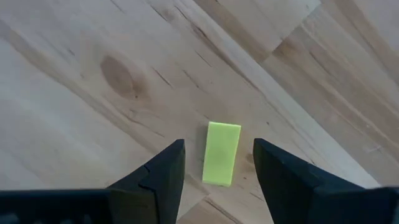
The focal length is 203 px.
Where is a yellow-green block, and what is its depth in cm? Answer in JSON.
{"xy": [222, 152], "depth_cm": 13.3}
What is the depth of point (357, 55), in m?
0.11
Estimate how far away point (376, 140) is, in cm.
12.3
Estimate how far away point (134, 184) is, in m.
0.06
